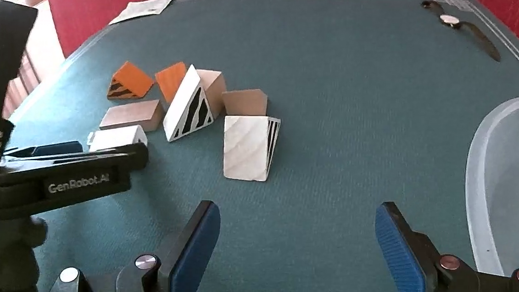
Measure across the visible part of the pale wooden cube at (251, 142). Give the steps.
True span: about 4.1 cm
Edges: (250, 180), (252, 116)
Span in the image = sqrt((252 - 250)^2 + (180 - 116)^2) = 64 px
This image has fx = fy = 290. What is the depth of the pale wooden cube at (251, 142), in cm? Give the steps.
Depth = focal length * true span / span in the image = 290 * 4.1 / 64 = 18.6 cm
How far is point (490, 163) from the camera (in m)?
0.14
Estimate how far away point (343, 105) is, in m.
0.23
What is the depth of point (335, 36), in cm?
32.0
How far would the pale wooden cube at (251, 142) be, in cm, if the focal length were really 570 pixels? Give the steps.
Depth = focal length * true span / span in the image = 570 * 4.1 / 64 = 36.5 cm
